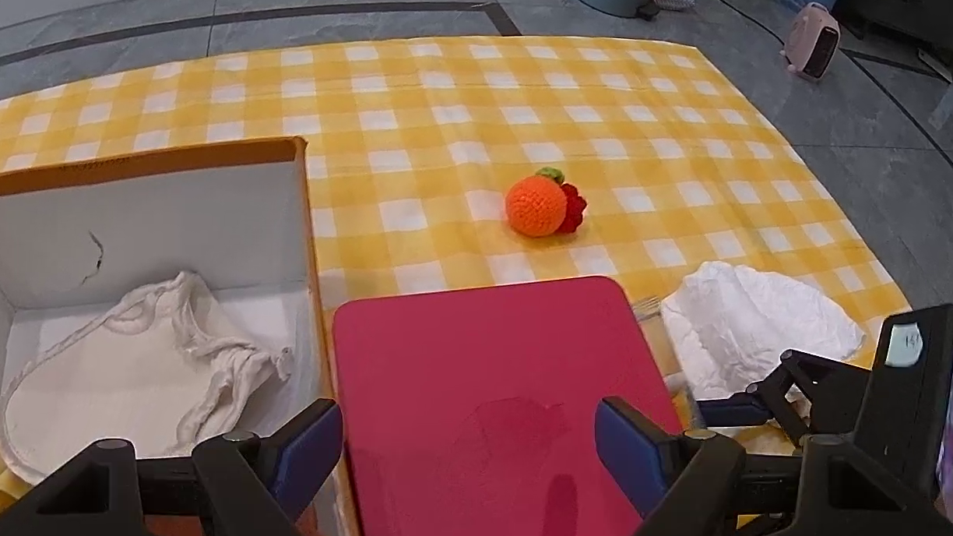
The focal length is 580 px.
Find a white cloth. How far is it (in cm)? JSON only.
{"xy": [160, 374], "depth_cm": 27.5}
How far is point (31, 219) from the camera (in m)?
0.24
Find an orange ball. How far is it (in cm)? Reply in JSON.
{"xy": [536, 202], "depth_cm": 37.7}
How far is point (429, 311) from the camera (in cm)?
20.9
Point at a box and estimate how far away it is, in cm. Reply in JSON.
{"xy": [18, 258], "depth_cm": 25.5}
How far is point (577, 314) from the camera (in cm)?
21.9
